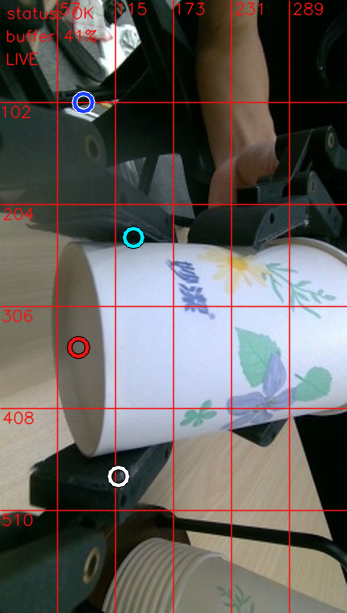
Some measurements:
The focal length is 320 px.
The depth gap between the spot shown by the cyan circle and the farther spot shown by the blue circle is one hundred seven centimetres.
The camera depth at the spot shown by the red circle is eight centimetres.
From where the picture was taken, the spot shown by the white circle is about seven centimetres away.
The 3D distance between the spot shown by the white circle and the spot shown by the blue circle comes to one hundred thirty-eight centimetres.
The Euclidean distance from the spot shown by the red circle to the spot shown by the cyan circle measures three centimetres.
